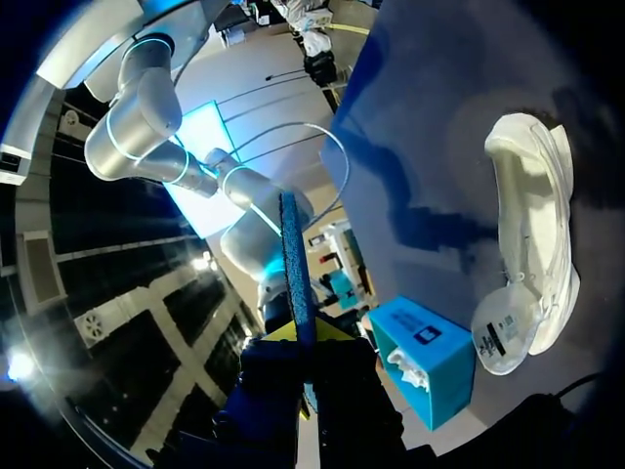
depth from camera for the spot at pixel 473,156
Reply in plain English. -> Roughly 0.21 metres.
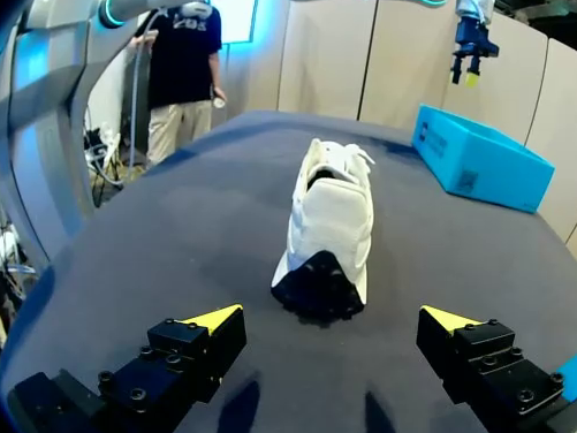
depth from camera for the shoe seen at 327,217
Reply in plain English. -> Roughly 0.17 metres.
